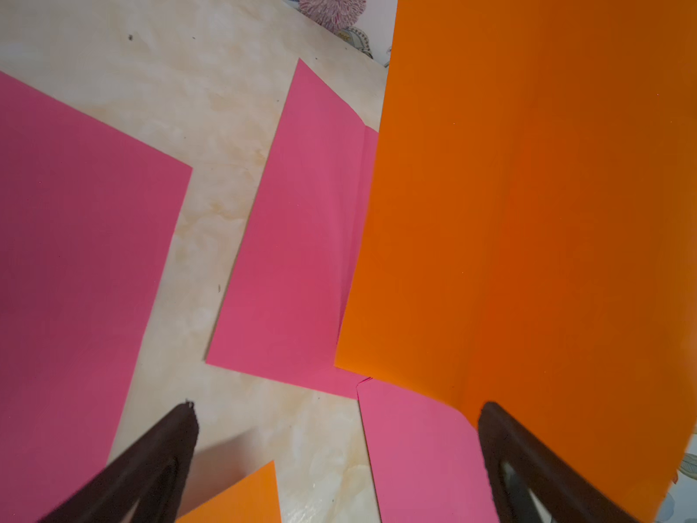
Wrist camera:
### What's the horizontal offset of the orange sheet at (248, 502) from the tool tip in this view (cm)?
Left 4.8 centimeters.

### how far till the fingertips are even with the creased pink sheet at (277, 329)
Give it in cm.
Approx. 10.5 centimeters.

### Am I to the right of the creased pink sheet at (277, 329), meaning I should slide left? Write 1 for yes and 0 for no.
1

### What's the vertical misalignment between the gripper heading and the orange sheet at (248, 502), seen in the wrist cam (cm)?
Down 9.3 centimeters.

